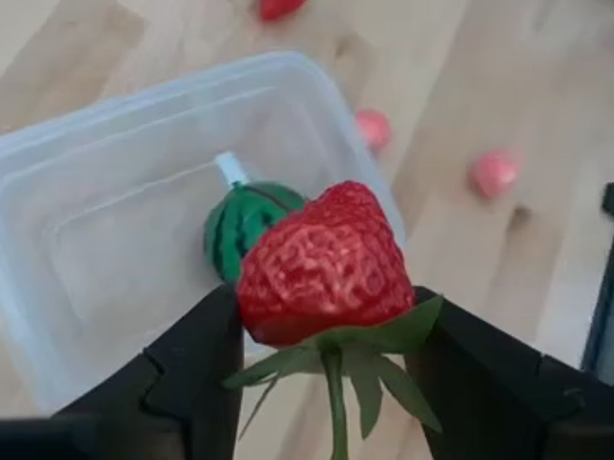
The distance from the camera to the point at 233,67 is 9.9 inches.
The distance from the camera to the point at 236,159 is 13.0 inches.
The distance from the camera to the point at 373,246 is 3.8 inches.
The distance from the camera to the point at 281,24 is 14.1 inches.
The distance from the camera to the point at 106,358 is 11.1 inches.
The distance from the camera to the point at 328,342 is 3.5 inches.
